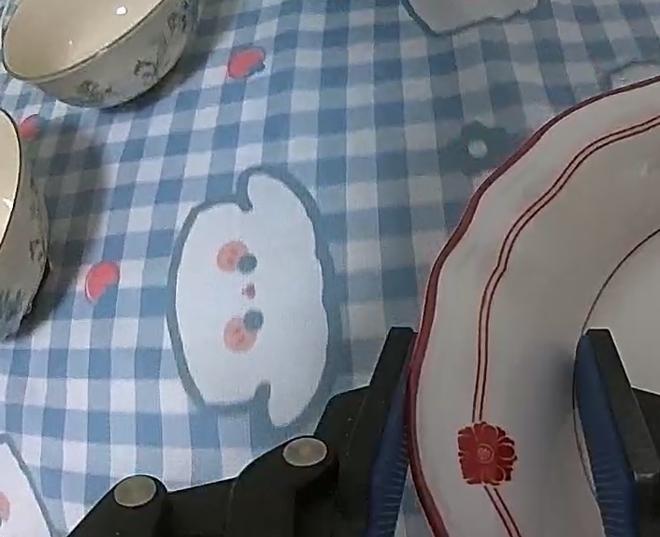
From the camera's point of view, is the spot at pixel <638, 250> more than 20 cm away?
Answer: no
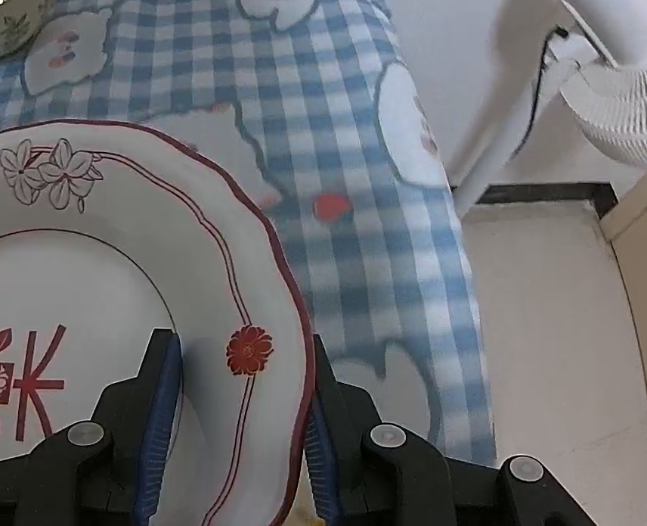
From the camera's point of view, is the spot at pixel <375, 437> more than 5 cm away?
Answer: yes
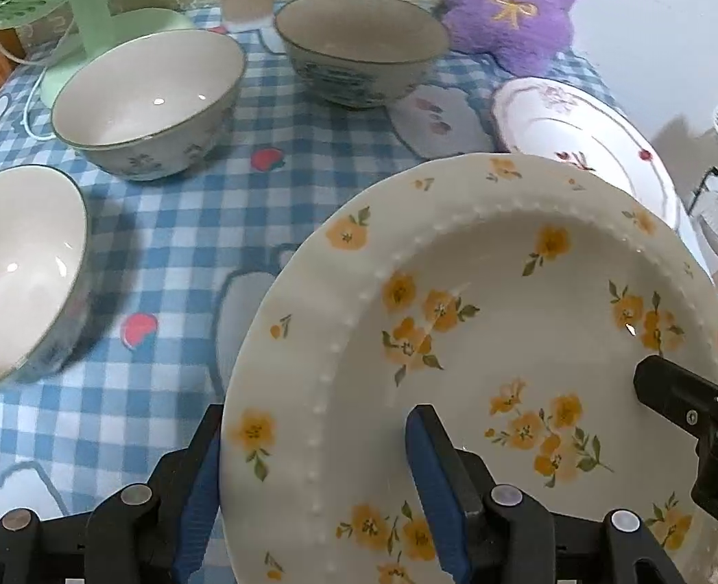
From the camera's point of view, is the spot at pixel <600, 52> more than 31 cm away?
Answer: yes
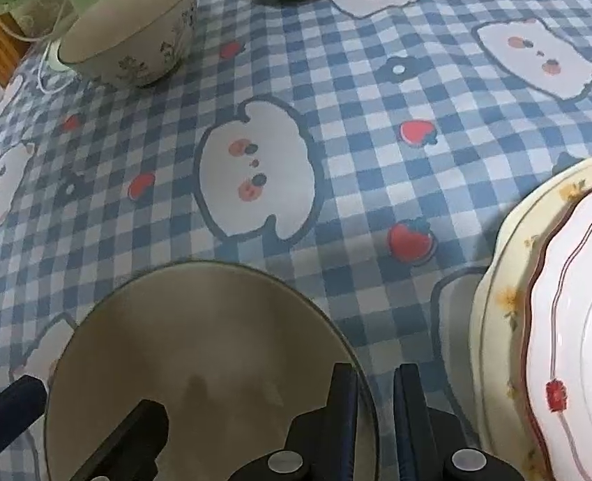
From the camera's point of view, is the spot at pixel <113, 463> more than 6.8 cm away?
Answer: yes
